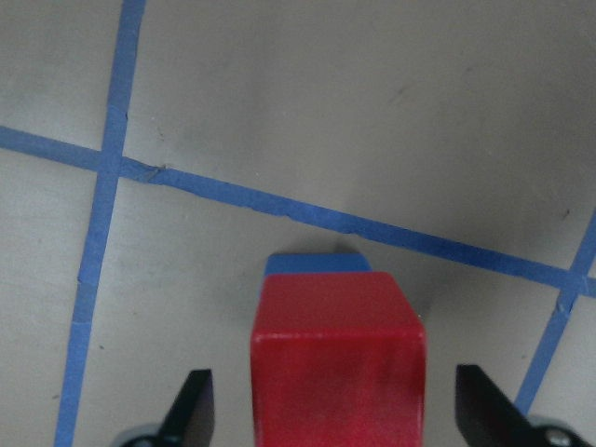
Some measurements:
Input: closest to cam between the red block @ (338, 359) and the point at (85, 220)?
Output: red block @ (338, 359)
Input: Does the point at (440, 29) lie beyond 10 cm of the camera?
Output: Yes
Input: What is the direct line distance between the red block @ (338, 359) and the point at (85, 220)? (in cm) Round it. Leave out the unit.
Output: 15
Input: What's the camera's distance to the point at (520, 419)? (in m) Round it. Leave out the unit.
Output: 0.11
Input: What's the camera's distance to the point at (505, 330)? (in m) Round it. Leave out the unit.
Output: 0.23
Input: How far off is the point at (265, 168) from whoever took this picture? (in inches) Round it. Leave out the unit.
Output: 8
